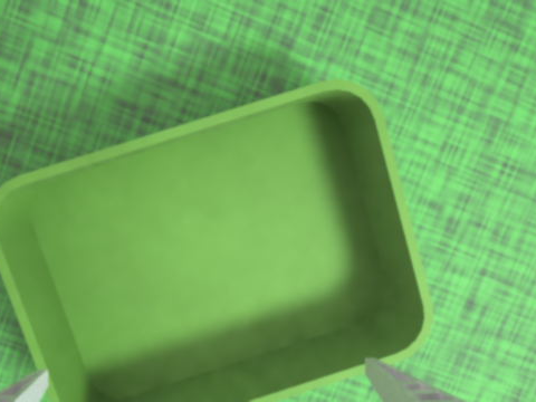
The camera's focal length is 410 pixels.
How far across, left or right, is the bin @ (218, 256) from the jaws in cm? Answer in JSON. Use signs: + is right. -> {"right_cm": 0.9}
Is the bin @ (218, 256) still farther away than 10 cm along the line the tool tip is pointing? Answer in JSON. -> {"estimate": true}
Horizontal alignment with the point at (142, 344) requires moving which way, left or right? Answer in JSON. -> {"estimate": "left"}
